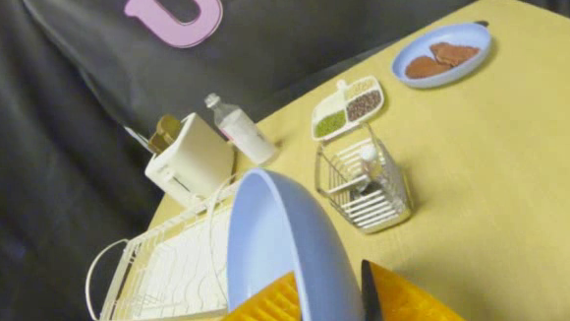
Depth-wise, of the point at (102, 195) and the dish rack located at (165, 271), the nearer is the dish rack located at (165, 271).
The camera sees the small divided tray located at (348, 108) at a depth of 59.8 cm.
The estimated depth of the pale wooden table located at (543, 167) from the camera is 26.3 cm.
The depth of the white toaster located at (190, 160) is 65.3 cm.
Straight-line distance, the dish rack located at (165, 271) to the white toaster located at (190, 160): 27.3 cm.
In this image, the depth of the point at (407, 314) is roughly 9.4 cm.
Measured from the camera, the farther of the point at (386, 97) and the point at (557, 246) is the point at (386, 97).
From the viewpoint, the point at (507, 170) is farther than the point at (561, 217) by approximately 8.0 cm.
